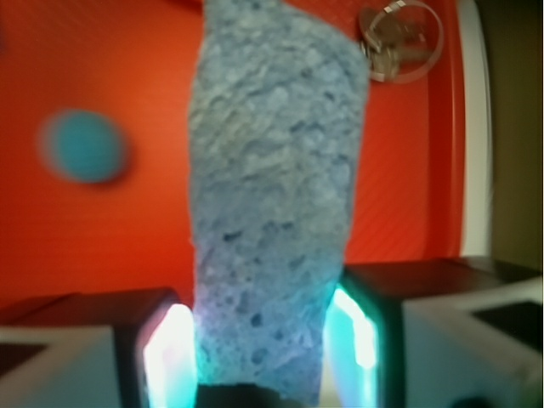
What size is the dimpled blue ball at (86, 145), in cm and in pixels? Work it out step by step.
Real size: about 4.8 cm
Endpoints: (47, 143), (126, 149)
Apparent size = sqrt((126 - 47)^2 + (149 - 143)^2) = 79 px
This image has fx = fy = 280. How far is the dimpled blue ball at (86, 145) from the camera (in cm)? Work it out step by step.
Depth = focal length * real size / apparent size = 280 * 4.8 / 79 = 17.0 cm
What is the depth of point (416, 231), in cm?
19.8
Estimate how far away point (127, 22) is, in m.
0.158
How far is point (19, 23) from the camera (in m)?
0.149
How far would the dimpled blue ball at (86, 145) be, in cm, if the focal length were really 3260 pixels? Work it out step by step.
Depth = focal length * real size / apparent size = 3260 * 4.8 / 79 = 198.1 cm
